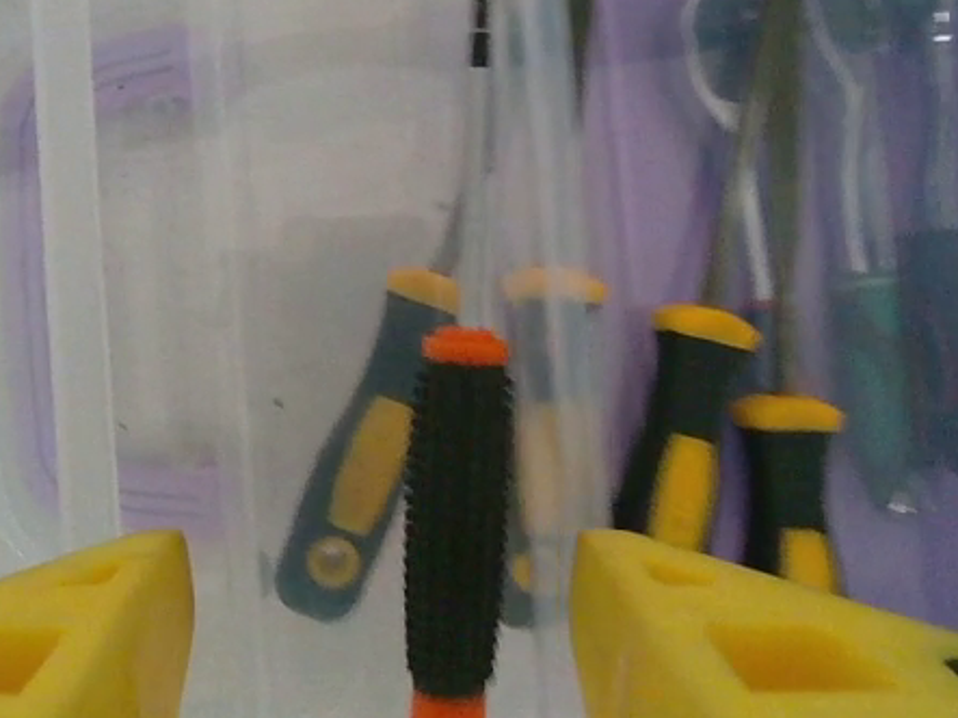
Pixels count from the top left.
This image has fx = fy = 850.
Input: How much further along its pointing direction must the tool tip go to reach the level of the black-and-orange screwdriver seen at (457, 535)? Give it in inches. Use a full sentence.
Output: Only counting the approach direction, the black-and-orange screwdriver seen at (457, 535) is forward of the fingertip plane by 0.5 inches.
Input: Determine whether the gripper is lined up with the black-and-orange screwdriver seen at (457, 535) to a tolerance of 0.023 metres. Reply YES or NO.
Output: YES
